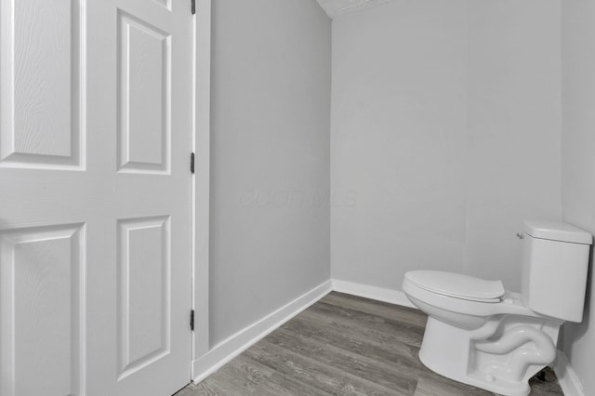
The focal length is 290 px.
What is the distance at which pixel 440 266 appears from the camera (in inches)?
85.2

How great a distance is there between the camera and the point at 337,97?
2.58m

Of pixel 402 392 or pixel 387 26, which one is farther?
pixel 387 26

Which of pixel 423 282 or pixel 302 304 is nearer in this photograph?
pixel 423 282

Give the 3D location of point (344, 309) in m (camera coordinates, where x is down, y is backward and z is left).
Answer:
(0.86, -2.21, -0.36)

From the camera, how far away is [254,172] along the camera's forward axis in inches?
68.3

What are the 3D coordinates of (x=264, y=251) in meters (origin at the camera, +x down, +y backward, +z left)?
(0.34, -1.84, 0.21)

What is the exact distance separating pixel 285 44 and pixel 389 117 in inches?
38.7

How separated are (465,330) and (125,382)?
5.05 ft

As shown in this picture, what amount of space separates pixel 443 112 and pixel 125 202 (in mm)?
2121

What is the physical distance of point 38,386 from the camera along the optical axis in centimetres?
87

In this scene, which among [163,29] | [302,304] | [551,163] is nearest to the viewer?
[163,29]

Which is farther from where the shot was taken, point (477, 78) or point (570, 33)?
point (477, 78)

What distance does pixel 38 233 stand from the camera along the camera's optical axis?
2.83 ft

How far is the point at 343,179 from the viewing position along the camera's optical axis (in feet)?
8.38

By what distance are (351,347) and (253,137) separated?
1373 millimetres

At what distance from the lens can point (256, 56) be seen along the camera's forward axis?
1.71 metres

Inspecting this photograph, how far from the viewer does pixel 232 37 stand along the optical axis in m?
1.55

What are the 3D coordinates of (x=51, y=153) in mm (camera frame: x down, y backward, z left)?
(-137, -886, 762)

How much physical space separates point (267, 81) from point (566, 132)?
1.75m

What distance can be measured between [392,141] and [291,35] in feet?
3.65

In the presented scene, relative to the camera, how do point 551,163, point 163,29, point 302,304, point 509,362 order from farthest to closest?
point 302,304 > point 551,163 > point 509,362 > point 163,29

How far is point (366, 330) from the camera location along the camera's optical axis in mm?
1877
